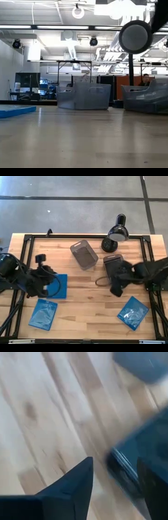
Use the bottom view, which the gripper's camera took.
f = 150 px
Please find the distance between the dark case at [163, 449] and the gripper's fingertips. Report lengths in mm. Just the number. Answer: 169
